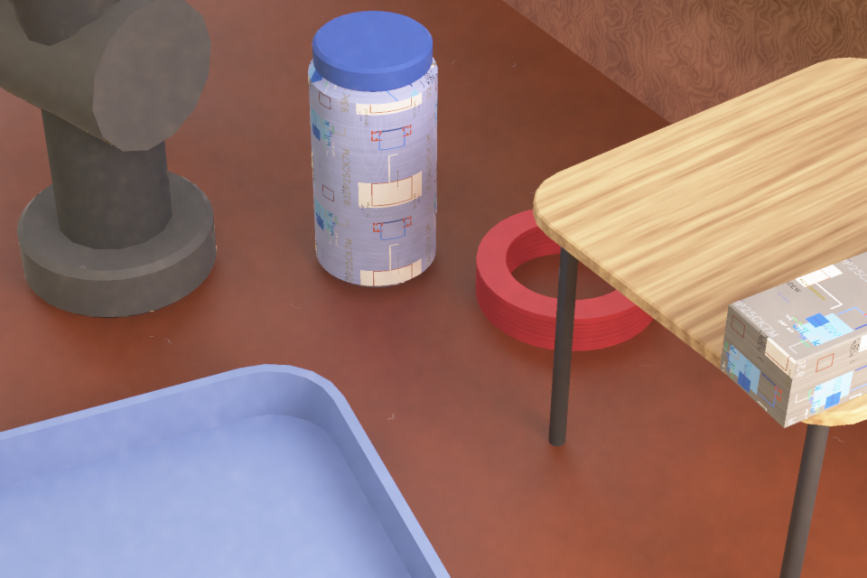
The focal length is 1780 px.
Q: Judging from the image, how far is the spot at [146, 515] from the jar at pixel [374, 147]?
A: About 9.5 in
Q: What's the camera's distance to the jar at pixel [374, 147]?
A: About 39.4 in
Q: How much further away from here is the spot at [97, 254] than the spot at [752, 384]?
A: About 11.5 in
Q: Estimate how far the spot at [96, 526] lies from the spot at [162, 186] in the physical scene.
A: About 8.9 in
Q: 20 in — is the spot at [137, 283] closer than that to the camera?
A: No
